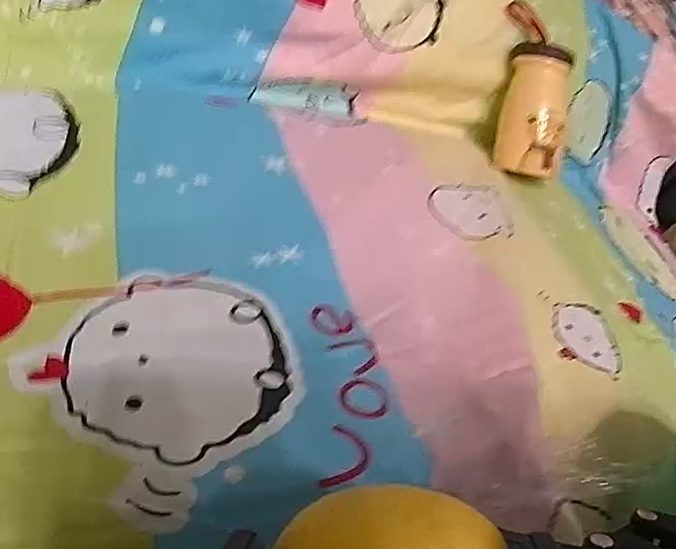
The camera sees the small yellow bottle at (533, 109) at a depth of 514 millimeters.
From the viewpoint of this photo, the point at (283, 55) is 461 millimeters away.
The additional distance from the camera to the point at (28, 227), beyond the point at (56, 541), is 104 millimeters.
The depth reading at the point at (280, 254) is 306 millimeters.
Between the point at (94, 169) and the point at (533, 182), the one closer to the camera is the point at (94, 169).
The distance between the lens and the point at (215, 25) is 428 millimeters.
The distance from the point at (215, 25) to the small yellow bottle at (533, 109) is 301 millimeters.
